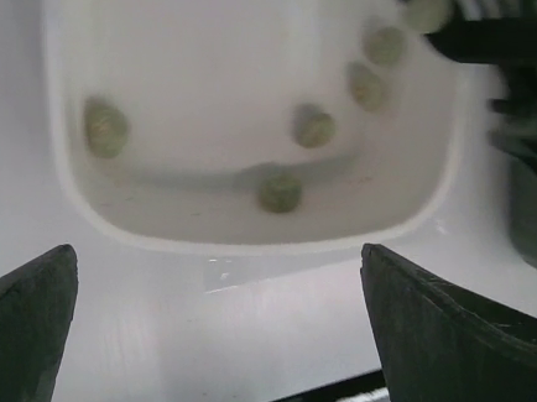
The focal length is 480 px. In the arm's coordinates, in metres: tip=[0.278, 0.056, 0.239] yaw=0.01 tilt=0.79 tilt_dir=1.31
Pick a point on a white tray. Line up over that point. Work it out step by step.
White tray: pixel (173, 22)
Going straight down, the gripper lands at: (146, 186)
Offset right in the image ~ 0.023 m
Offset up in the image ~ 0.120 m
Image right, in the arm's axes = (cos(yaw), sin(yaw)) = (cos(0.01), sin(0.01)) = (1.000, 0.010)
Image up, in the arm's axes = (-sin(yaw), cos(yaw)) = (-0.010, 1.000)
Move = offset right * image right + offset up * image up = 0.023 * (1.000, 0.010) + 0.120 * (-0.010, 1.000) = (0.022, 0.120) m
New position = tip + move = (0.278, 0.056) + (0.022, 0.120) = (0.300, 0.176) m
Length of the move = sqrt(0.022**2 + 0.120**2) = 0.122 m
Lined up to begin with (within 0.02 m)? 0.122 >= 0.02, so no
